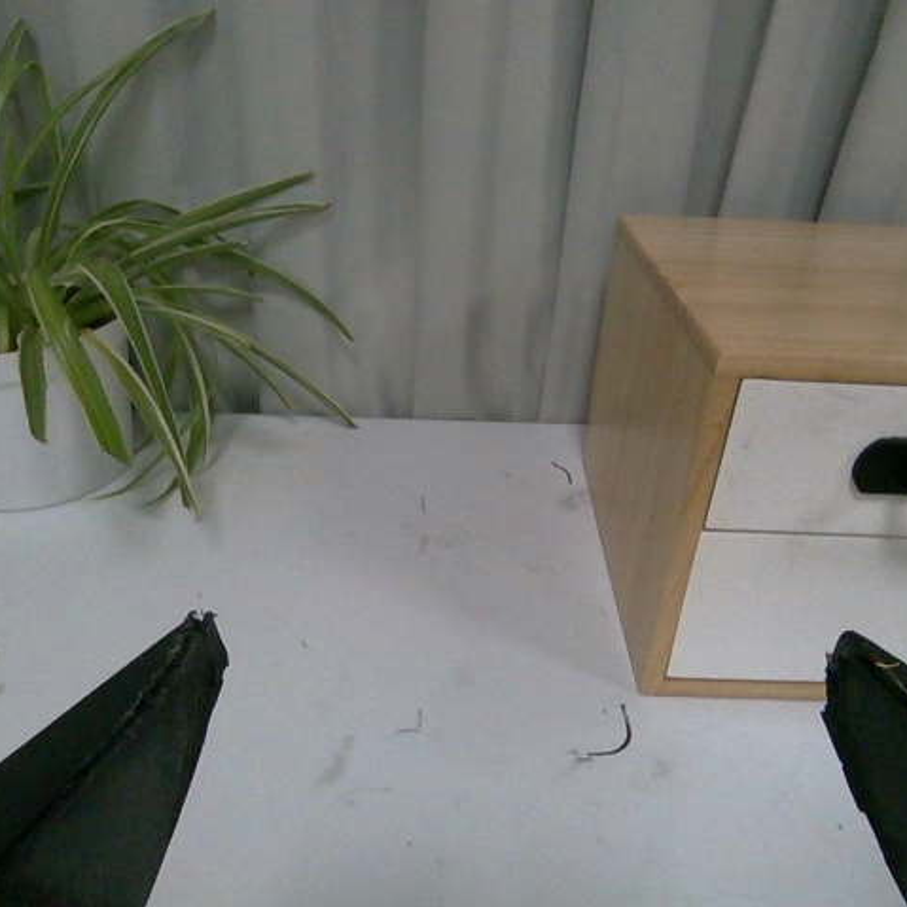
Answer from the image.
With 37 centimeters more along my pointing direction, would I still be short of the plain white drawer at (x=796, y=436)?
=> no
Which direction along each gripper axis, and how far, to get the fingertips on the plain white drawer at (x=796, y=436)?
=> right by 0.148 meters, down by 0.087 meters and forward by 0.219 meters
